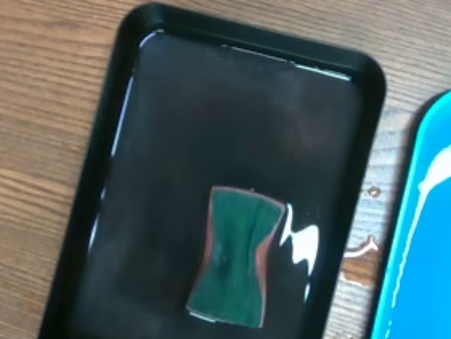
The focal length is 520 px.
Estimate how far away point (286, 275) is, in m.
0.39
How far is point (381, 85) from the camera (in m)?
0.36
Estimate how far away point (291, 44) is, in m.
0.38
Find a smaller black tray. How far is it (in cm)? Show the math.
Position in the image: (151, 225)
Endpoints: (79, 188), (340, 255)
Size in pixels = sqrt((340 - 79)^2 + (255 - 188)^2) = 269 px
Real size ≈ 19.7 cm
Depth = focal length * real size / size in pixels = 520 * 19.7 / 269 = 38.1 cm
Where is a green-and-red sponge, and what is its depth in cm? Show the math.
Position in the image: (236, 257)
Endpoints: (223, 321), (251, 191)
Size in pixels = sqrt((251 - 223)^2 + (321 - 191)^2) = 133 px
Real size ≈ 9.2 cm
Depth = focal length * real size / size in pixels = 520 * 9.2 / 133 = 36.0 cm
